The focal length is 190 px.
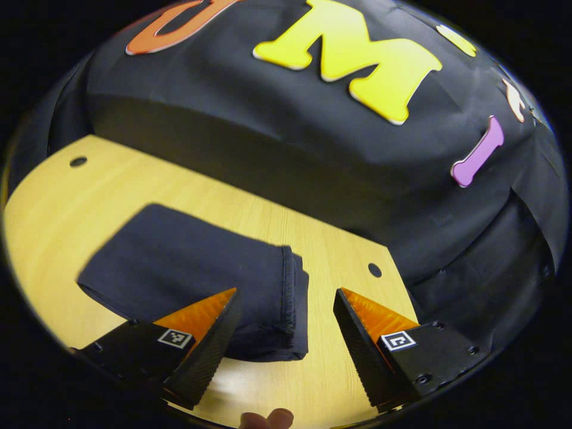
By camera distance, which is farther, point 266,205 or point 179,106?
point 266,205

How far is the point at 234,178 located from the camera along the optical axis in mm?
413

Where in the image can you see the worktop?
[63,208]

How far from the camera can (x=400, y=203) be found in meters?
0.426

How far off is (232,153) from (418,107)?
400 mm

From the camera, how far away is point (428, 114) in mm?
253

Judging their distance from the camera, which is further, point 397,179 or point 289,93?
point 397,179

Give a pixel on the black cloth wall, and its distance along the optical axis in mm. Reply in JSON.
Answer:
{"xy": [301, 149], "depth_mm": 346}

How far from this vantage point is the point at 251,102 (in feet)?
0.933

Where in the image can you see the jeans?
[194, 280]

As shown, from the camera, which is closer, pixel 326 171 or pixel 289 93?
pixel 289 93

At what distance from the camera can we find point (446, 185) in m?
0.368

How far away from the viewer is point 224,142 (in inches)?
13.56

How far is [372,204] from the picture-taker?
43.4cm

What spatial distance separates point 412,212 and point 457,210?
7.31 inches

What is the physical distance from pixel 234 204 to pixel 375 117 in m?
0.360

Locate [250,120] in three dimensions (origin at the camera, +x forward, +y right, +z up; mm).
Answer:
(308, -67, 196)

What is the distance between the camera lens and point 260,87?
0.867 feet

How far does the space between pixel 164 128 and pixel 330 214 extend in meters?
0.467

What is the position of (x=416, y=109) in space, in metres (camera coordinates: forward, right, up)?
(0.255, 0.253, 0.238)
